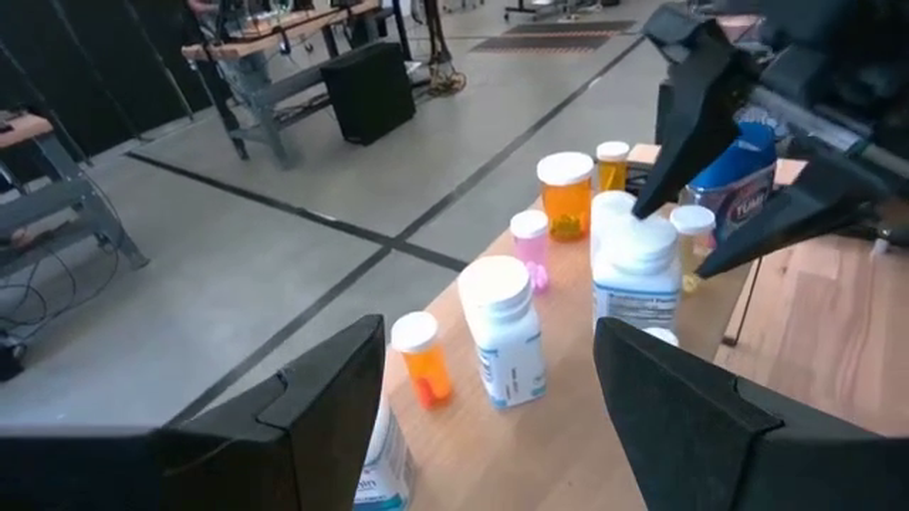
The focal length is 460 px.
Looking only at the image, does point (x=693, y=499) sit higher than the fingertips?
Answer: No.
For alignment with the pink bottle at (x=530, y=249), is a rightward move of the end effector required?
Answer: Yes.
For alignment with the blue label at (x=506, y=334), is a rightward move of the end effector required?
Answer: Yes.
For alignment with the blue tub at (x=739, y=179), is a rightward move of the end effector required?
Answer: Yes.
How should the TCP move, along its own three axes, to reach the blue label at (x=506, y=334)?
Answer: 1.5 cm right, 6.5 cm down, 11.9 cm forward.
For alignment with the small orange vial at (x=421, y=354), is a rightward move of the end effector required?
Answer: No.
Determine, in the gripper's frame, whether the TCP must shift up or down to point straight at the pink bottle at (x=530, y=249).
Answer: Down.
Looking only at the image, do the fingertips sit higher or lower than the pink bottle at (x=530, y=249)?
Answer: Lower.
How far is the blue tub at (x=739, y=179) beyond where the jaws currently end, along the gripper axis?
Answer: About 21.4 cm.
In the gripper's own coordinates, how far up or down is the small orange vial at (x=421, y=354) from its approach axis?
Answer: 8.3 cm down.
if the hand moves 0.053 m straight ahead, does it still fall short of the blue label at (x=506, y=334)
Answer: Yes.
